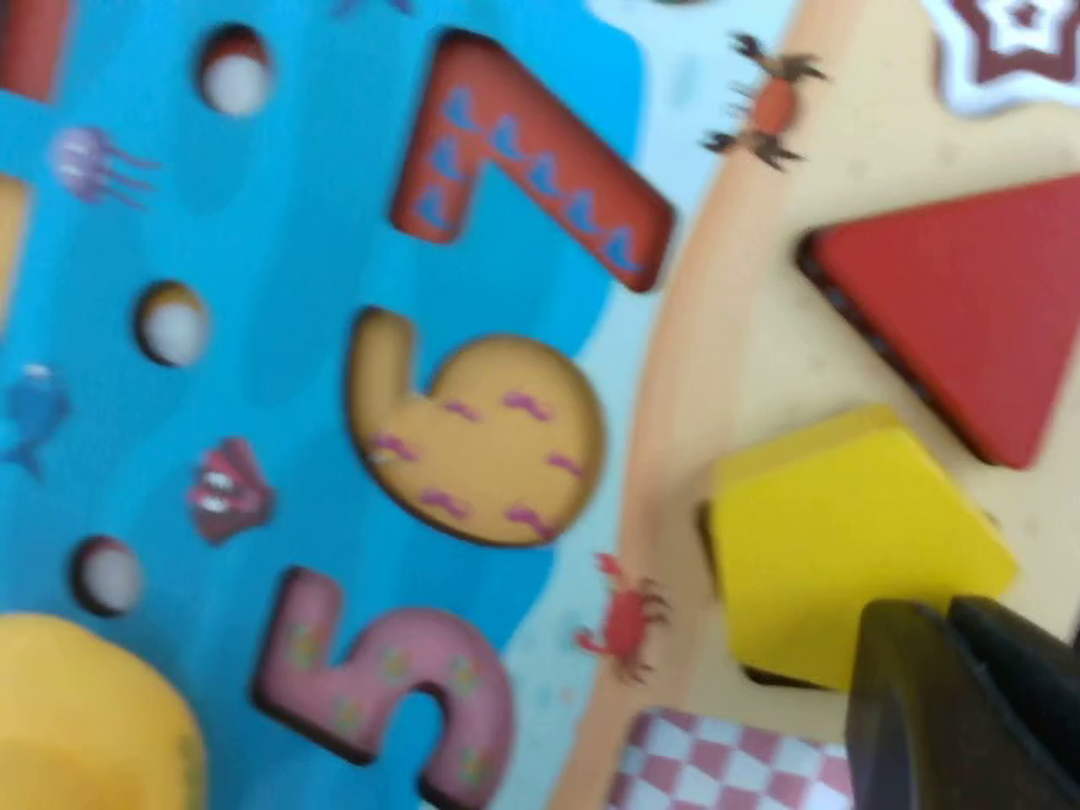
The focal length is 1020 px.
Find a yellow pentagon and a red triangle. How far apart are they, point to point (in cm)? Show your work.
Yellow pentagon: at (837, 515), depth ≈ 11.9 cm
Red triangle: at (966, 282), depth ≈ 11.9 cm
Offset in the image plane ≈ 3.0 cm
Depth offset = 11.9 − 11.9 = 0.0 cm
Total distance = √(offset in the image plane² + depth offset²) = √(3.0² + 0.0²) = 3.0 cm
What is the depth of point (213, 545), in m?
0.14
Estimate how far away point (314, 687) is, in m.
0.14
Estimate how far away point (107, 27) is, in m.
0.14
